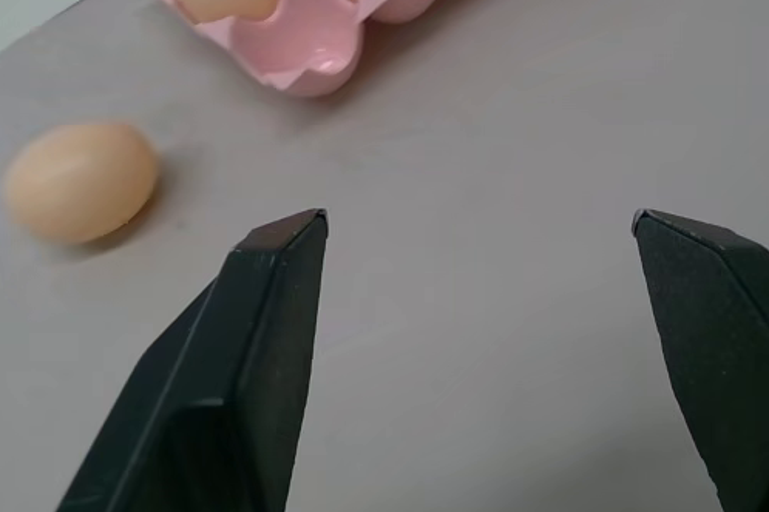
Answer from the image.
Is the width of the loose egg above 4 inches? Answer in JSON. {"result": false}
